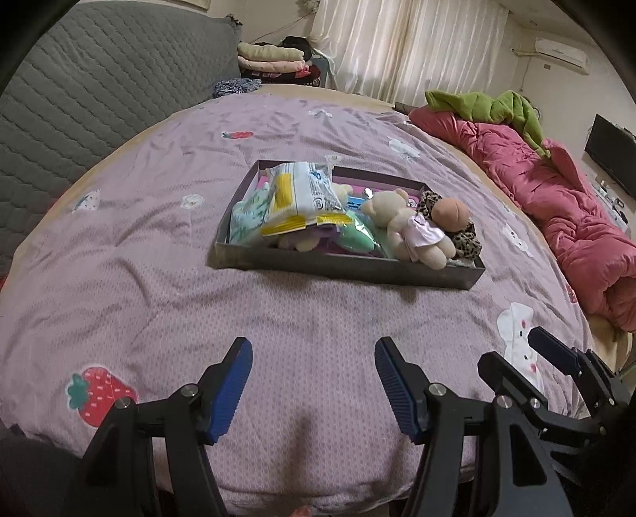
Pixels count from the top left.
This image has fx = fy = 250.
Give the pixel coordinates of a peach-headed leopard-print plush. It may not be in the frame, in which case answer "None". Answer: 452,217
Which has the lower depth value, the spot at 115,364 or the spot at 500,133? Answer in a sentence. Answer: Comparing the spot at 115,364 and the spot at 500,133, the smaller distance from the camera belongs to the spot at 115,364.
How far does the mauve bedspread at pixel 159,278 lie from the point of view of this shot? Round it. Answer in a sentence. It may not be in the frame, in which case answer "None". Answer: Relative to the camera, the mauve bedspread at pixel 159,278 sits at a depth of 0.20 m.
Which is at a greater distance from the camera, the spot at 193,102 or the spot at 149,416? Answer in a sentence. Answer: Checking the spot at 193,102 against the spot at 149,416, the farther from the camera turns out to be the spot at 193,102.
